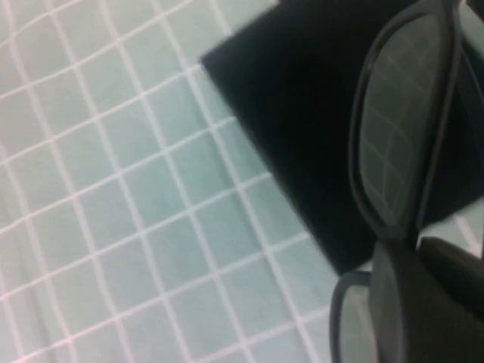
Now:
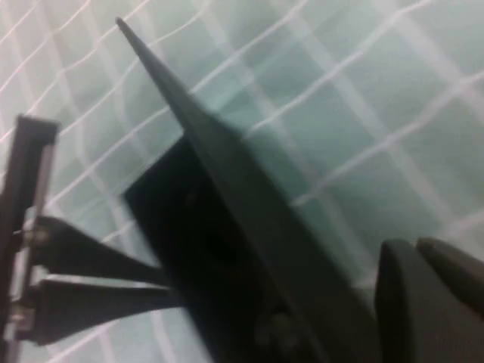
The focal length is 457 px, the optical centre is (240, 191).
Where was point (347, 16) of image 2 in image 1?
out of view
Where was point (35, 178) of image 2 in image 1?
out of view
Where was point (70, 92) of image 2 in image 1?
out of view
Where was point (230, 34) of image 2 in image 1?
out of view
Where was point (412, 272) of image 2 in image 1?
on the gripper
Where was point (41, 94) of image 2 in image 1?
out of view
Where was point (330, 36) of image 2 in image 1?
out of view
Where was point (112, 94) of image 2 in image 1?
out of view
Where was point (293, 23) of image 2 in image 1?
out of view
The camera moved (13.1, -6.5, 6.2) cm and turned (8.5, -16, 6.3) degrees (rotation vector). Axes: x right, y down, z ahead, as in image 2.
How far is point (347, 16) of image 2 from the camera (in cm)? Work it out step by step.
Same point in image 1: out of view, so can't triangulate
Estimated depth ≈ 25.3 cm
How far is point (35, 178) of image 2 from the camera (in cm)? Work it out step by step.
Same point in image 1: out of view, so can't triangulate
Estimated depth ≈ 21.7 cm
